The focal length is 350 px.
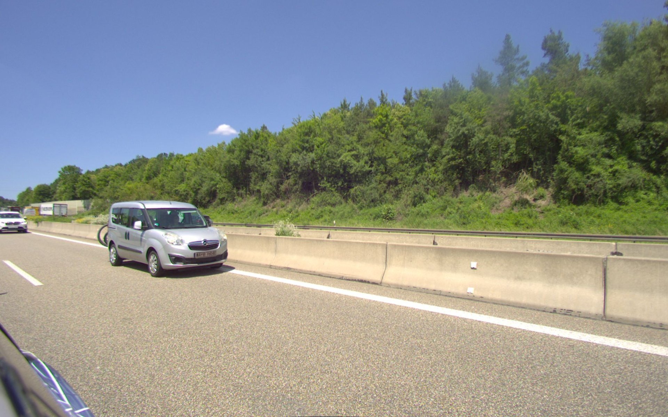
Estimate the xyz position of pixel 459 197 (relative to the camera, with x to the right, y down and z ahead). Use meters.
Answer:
(12.93, -0.94, 34.35)

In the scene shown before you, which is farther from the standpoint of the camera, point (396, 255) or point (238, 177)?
point (238, 177)

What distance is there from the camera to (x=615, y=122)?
90.0 ft

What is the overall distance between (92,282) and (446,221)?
29.3m

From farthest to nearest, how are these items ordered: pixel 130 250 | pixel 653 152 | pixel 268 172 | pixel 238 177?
1. pixel 238 177
2. pixel 268 172
3. pixel 653 152
4. pixel 130 250

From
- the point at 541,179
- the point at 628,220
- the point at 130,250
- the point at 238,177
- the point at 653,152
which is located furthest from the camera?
the point at 238,177

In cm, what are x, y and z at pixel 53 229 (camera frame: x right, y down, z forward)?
(-2179, 172, 2745)

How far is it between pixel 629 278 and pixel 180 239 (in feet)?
27.9

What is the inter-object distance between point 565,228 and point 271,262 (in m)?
23.3

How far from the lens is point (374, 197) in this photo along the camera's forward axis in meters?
39.9

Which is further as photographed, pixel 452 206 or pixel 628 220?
pixel 452 206

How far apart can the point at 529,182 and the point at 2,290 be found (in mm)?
32285

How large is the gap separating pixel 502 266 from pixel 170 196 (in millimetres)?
82357

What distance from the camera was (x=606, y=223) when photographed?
24358 millimetres

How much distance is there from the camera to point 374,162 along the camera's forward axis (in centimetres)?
4128

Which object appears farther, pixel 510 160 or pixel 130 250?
pixel 510 160

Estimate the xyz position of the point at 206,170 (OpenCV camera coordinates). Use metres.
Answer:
(-23.77, -7.03, 67.41)

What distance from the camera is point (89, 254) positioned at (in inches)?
502

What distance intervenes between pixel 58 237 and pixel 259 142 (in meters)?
40.9

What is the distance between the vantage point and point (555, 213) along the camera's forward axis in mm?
27381

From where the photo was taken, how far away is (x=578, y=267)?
491cm

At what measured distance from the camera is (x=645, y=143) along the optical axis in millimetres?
25761

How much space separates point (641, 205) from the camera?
2479 cm
